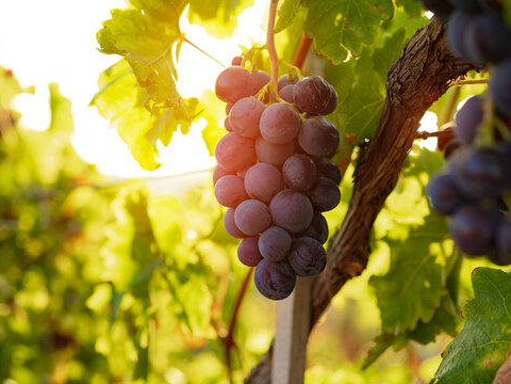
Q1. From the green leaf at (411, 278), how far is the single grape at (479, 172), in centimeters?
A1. roughly 28 centimeters

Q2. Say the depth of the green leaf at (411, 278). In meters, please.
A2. roughly 0.52 meters

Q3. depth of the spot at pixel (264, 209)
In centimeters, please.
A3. roughly 37 centimeters

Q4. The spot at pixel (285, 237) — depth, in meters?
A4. roughly 0.36 meters

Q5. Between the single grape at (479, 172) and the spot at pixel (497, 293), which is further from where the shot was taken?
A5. the spot at pixel (497, 293)

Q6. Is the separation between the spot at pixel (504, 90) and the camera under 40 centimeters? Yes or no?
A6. yes

